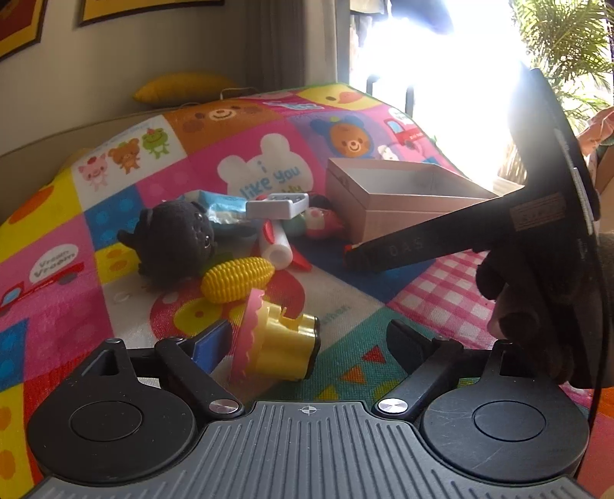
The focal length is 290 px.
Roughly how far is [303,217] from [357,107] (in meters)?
0.470

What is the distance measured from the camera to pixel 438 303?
0.227 m

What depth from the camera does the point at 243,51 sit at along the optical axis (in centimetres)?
105.6

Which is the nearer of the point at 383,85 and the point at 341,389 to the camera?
the point at 341,389

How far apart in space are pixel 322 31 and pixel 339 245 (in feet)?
2.295

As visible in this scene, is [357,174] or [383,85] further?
[383,85]

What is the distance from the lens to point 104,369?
0.075 m

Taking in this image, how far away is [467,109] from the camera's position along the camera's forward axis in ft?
5.888

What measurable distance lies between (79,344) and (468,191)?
0.495 meters

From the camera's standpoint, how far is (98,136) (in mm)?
781

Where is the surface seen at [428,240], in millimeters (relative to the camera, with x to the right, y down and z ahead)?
(61, -6, 136)

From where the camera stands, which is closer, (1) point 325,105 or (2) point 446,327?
(2) point 446,327

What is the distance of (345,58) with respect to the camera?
0.985 meters

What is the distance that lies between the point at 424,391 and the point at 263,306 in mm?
93

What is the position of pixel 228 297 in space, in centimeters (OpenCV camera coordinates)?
(-6.2, 3.4, 21.6)

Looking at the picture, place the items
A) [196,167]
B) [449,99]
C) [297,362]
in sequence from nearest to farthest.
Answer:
[297,362] < [196,167] < [449,99]

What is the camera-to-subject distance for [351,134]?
1.723ft

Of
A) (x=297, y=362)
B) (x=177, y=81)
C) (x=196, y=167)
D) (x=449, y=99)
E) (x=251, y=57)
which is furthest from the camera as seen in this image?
(x=449, y=99)

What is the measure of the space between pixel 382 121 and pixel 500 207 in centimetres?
55.1

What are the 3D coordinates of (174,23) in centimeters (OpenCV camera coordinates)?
(-59.2, -101.9, 86.0)

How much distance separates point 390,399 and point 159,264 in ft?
0.708

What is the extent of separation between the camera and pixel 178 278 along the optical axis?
0.743ft

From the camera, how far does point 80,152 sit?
69.6 cm
